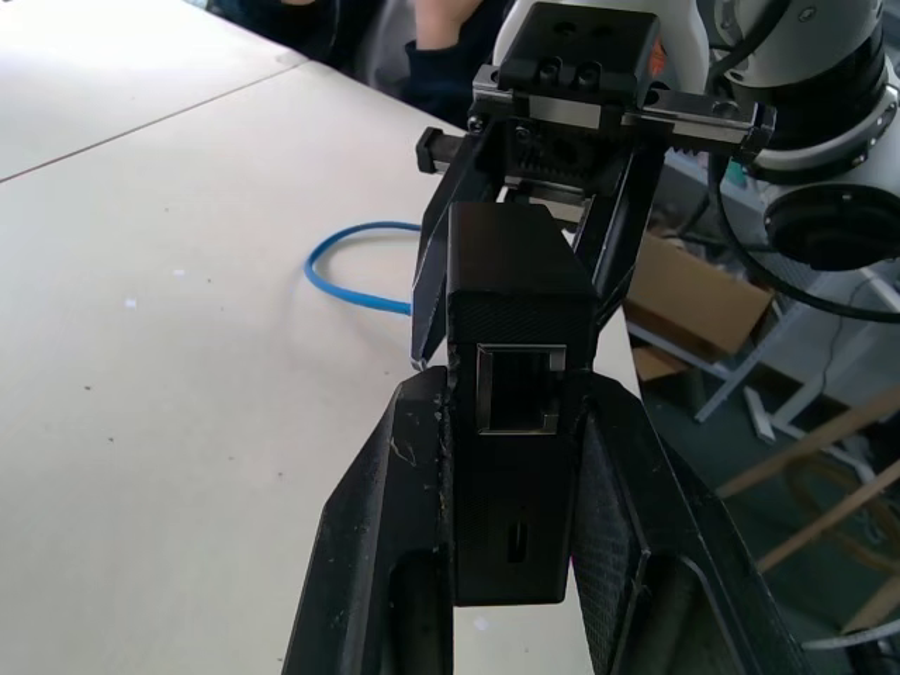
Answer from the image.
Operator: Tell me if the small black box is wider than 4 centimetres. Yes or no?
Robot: no
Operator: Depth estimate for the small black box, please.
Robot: Looks like 8.2 centimetres.
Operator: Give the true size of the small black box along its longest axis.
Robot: Maybe 7.2 centimetres.
